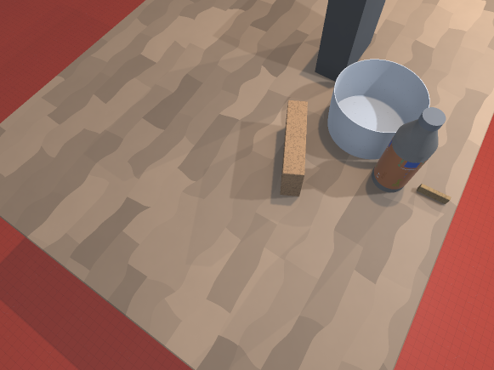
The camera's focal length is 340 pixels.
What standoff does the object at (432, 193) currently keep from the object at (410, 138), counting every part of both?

2.1 centimeters

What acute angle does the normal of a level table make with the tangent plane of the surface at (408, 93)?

2 deg

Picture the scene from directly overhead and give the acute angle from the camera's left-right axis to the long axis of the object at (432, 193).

31 deg

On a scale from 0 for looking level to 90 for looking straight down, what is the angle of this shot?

65 deg

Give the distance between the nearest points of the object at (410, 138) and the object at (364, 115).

0.5 centimeters

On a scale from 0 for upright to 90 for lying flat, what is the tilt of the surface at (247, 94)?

90 deg

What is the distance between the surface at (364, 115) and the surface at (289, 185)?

23.6 centimeters

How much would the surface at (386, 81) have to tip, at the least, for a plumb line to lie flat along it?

3 deg

